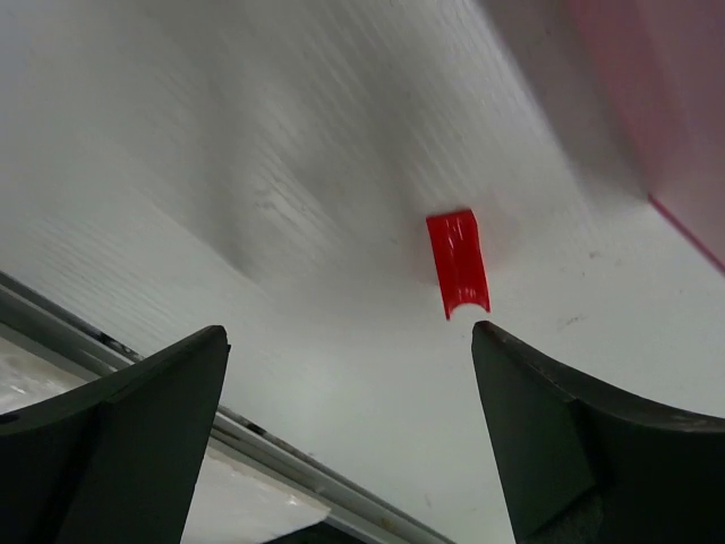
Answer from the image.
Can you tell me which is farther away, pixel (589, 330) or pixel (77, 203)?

pixel (589, 330)

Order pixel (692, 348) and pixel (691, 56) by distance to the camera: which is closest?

pixel (691, 56)

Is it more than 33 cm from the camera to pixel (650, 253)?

no

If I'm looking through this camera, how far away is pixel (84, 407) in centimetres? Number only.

8.1

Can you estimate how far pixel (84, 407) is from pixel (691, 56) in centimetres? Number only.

17.0

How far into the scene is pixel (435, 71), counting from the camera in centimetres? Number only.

12.5

